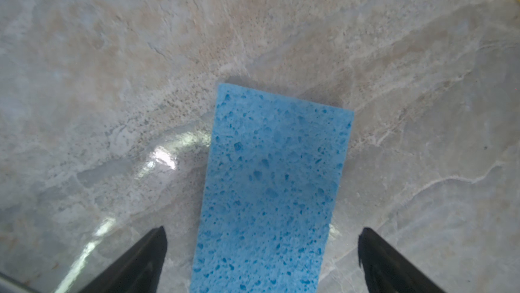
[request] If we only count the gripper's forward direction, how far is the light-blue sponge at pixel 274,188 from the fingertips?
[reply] 2.1 centimetres.
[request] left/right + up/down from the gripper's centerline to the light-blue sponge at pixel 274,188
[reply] Right 0.8 centimetres and up 1.0 centimetres.
